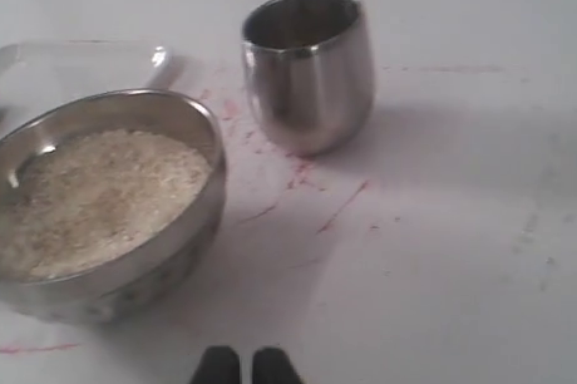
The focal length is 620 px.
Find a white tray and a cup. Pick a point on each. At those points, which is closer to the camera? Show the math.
White tray: at (37, 75), depth ≈ 53.9 cm
Cup: at (307, 60), depth ≈ 32.8 cm
Depths: 32.8 < 53.9
Closer to the camera: cup
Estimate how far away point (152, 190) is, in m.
0.324
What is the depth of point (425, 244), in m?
0.324
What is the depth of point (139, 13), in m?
0.593
